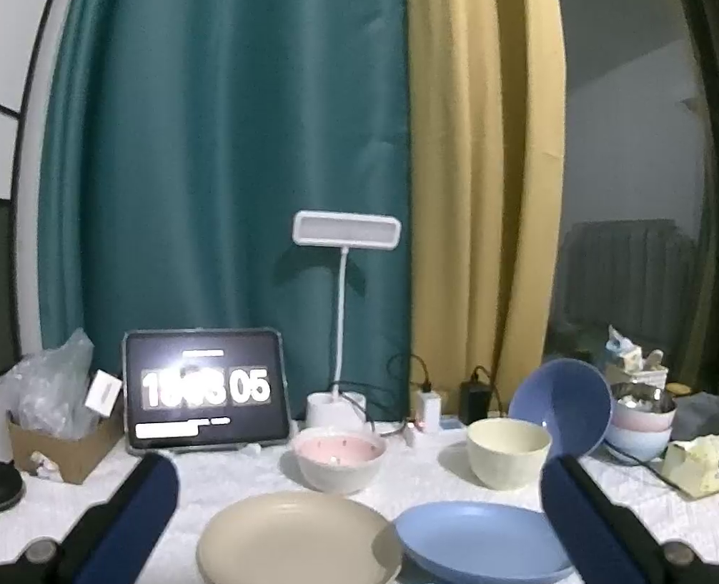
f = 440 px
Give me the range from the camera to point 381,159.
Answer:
Roughly 716 millimetres
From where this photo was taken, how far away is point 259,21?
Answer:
Roughly 635 millimetres
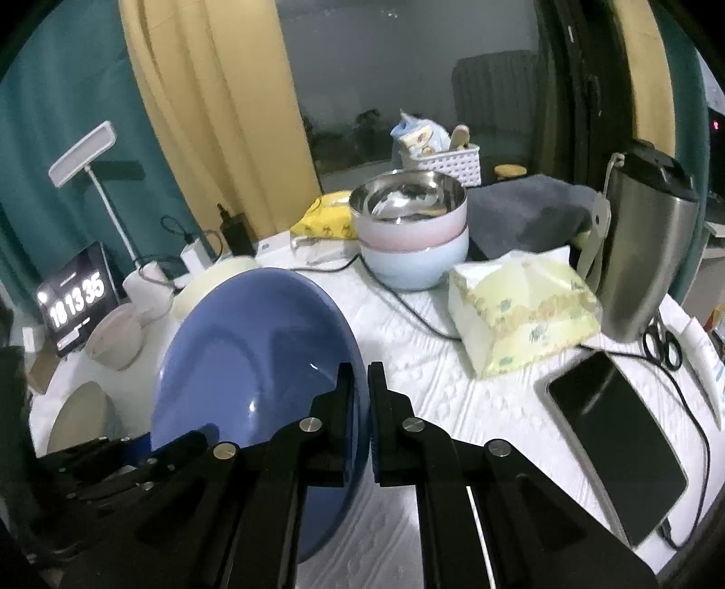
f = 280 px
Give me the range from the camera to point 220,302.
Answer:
Roughly 175 millimetres
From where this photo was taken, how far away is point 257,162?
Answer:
Roughly 366 millimetres
